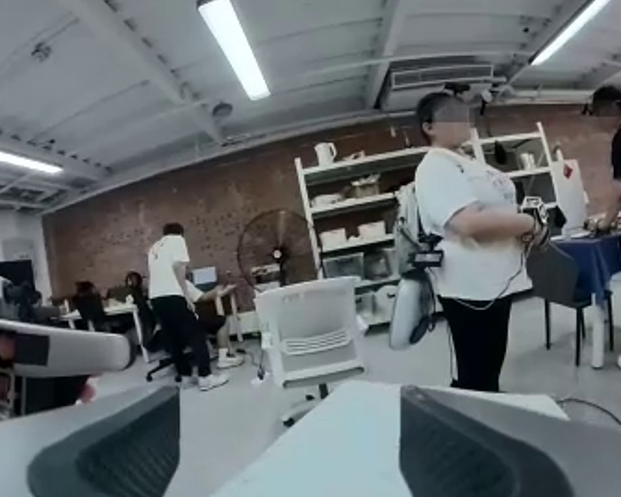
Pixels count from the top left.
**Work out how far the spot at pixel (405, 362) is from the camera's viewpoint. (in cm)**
213.2 cm

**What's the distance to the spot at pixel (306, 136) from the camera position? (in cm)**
363.2 cm

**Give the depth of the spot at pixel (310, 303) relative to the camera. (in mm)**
1314 mm

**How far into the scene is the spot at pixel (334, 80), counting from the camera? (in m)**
3.055 m

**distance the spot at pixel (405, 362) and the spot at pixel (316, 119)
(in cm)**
304.2 cm

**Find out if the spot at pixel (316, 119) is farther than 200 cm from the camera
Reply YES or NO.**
YES

